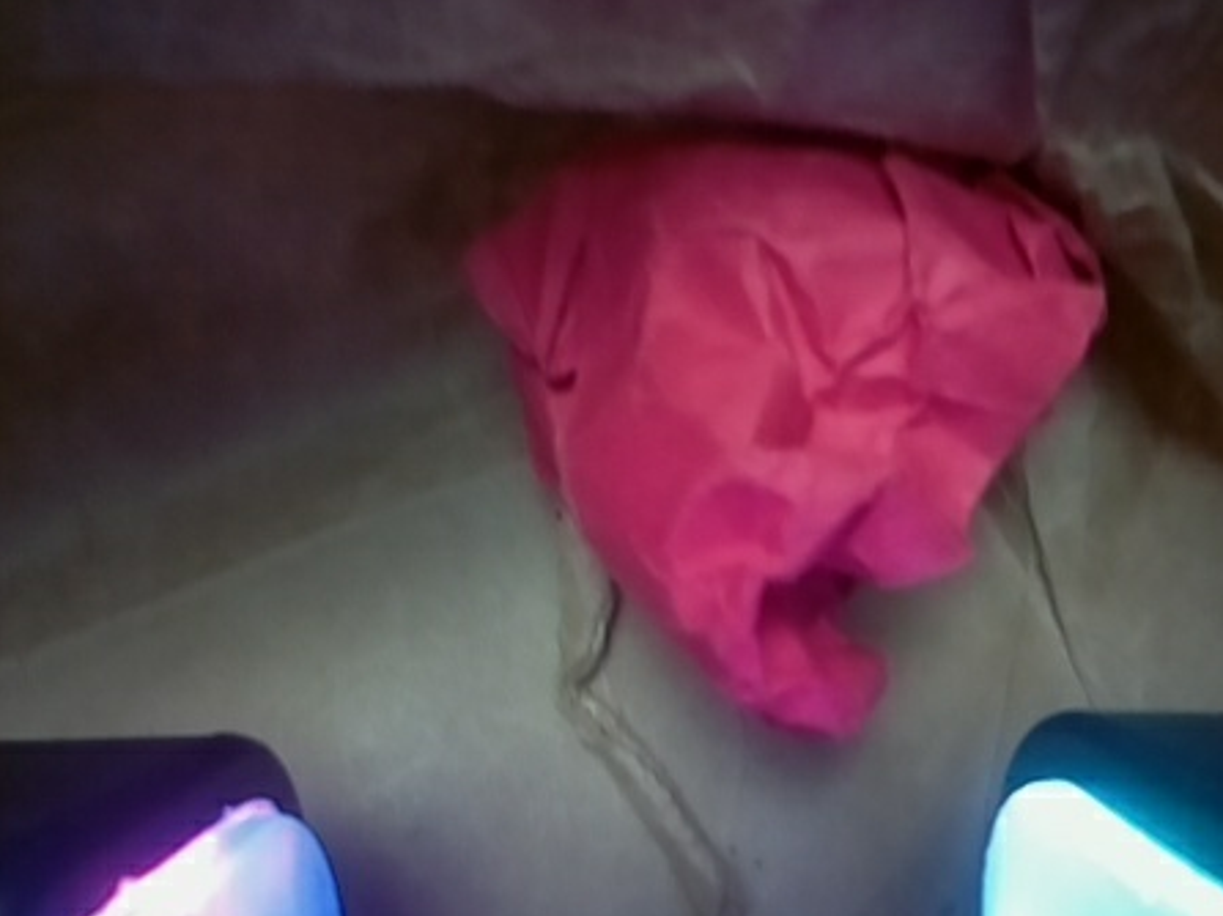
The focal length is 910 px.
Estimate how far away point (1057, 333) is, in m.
0.064
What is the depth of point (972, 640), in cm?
10.5
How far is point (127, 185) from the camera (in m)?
0.086
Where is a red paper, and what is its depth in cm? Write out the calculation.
Position in the image: (791, 352)
Endpoints: (614, 572), (876, 154)
Span in the image = sqrt((876 - 614)**2 + (572 - 154)**2) = 493 px
Actual span ~ 3.8 cm
Distance = focal length * actual span / span in the image = 910 * 3.8 / 493 = 7.0 cm
